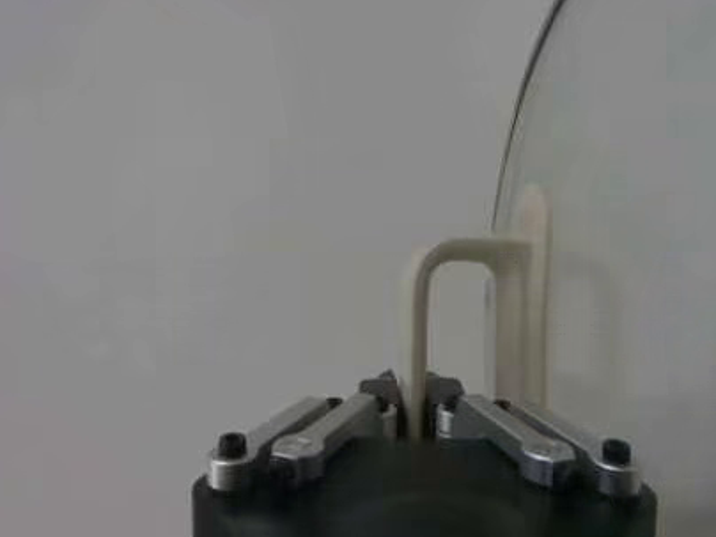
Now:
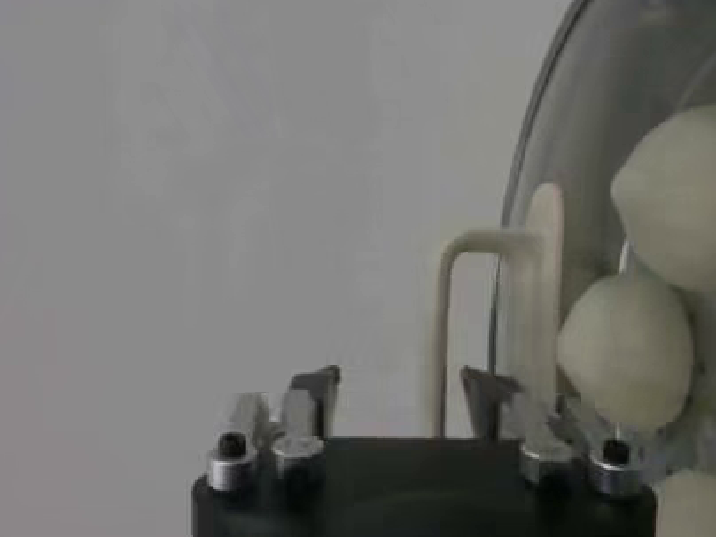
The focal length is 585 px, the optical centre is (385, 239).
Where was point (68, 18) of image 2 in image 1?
out of view
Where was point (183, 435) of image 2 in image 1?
[317, 84]
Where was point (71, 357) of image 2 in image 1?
[211, 24]
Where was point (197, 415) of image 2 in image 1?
[328, 65]
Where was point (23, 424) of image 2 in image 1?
[176, 90]
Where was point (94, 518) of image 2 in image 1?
[245, 165]
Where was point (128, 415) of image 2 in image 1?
[266, 71]
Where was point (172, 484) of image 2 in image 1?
[311, 129]
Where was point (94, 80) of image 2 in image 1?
out of view
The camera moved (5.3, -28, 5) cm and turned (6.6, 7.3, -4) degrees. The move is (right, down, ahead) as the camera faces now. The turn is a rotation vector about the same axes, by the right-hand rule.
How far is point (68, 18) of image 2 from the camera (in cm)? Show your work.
Same point in image 1: out of view, so can't triangulate
Estimated depth ≈ 55.0 cm
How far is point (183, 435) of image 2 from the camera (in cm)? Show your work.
Same point in image 1: (317, 84)
Lens distortion: small
Without the rotation = (317, 84) rotated by (-6.6, -7.3, 4) degrees = (251, 145)
Parallax in y = 145 − 435 = -290 px
Pixels from centre = 145 − 239 = -94 px
Depth = (focal length × move down − pixels from centre × move ahead) ÷ parallax = (585 × (-28) − (-94) × 5) ÷ (-290) = (-16380 − (-470)) ÷ (-290) = -15910 ÷ (-290) = 54.9 cm
